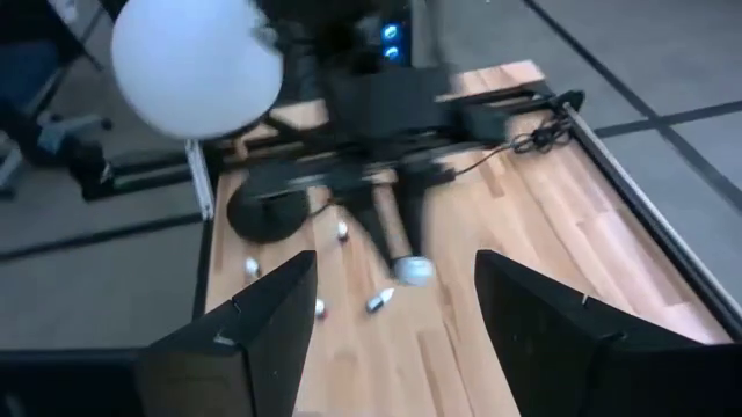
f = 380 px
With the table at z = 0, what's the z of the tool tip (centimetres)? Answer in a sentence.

I'd estimate 45.1 cm.

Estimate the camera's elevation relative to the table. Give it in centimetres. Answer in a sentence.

The camera is at 54.9 cm.

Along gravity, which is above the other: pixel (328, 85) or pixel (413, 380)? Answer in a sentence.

Pixel (328, 85) is higher.

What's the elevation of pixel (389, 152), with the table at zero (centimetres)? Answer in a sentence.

Its height is 37.4 cm.

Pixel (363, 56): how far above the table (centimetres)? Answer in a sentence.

It's 41.7 cm up.

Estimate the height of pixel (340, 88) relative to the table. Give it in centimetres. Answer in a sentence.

Its height is 41.0 cm.

